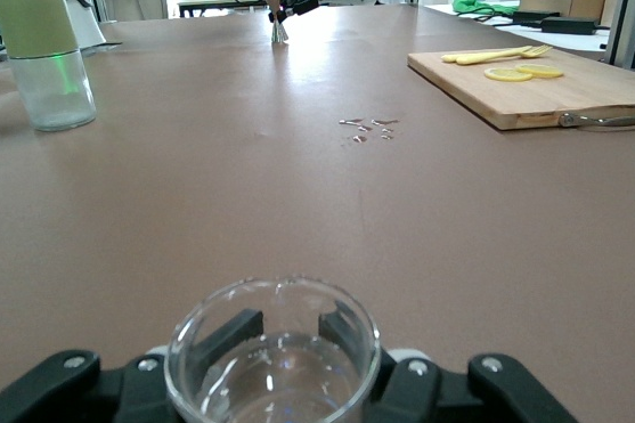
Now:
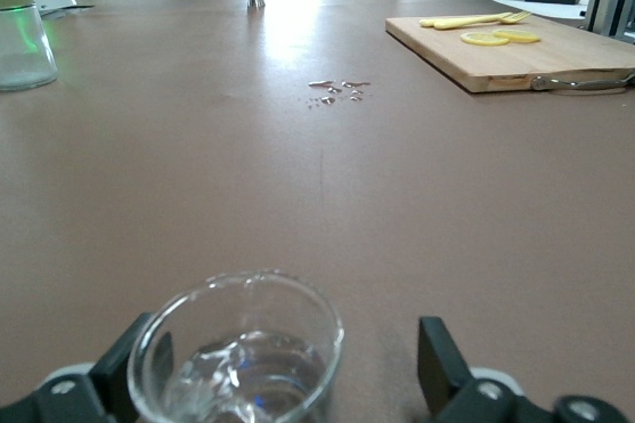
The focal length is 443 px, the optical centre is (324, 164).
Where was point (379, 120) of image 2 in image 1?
[411, 159]
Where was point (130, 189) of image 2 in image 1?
[178, 232]
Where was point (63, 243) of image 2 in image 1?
[120, 287]
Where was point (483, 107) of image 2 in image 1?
[513, 145]
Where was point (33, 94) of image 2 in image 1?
[74, 133]
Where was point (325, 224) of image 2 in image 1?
[371, 267]
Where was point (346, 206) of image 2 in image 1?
[389, 249]
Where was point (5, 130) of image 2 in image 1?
[52, 171]
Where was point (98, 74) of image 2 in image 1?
[134, 113]
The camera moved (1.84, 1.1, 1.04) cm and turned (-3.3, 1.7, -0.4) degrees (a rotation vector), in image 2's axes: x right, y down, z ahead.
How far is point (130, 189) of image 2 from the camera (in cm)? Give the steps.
In image 1: (178, 232)
Lens distortion: small
With the camera's turn undone = (178, 232) rotated by (3.3, -1.7, 0.4) degrees = (164, 206)
Shift in x = 164 − 130 = 34 px
Pixels from centre = 164 − 324 = -160 px
Depth = (focal length × move right − pixels from centre × move ahead) / shift = (443 × 1.84 − (-160) × 1.04) / 34 = (815.12 − (-166.4)) / 34 = 981.52 / 34 = 28.9 cm
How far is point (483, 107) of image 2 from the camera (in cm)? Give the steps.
In image 1: (513, 145)
Lens distortion: small
With the camera's turn undone = (513, 145) rotated by (3.3, -1.7, 0.4) degrees = (499, 121)
Shift in x = 499 − 483 = 16 px
Pixels from centre = 499 − 324 = 175 px
Depth = (focal length × move right − pixels from centre × move ahead) / shift = (443 × 1.84 − 175 × 1.04) / 16 = (815.12 − 182) / 16 = 633.12 / 16 = 39.6 cm
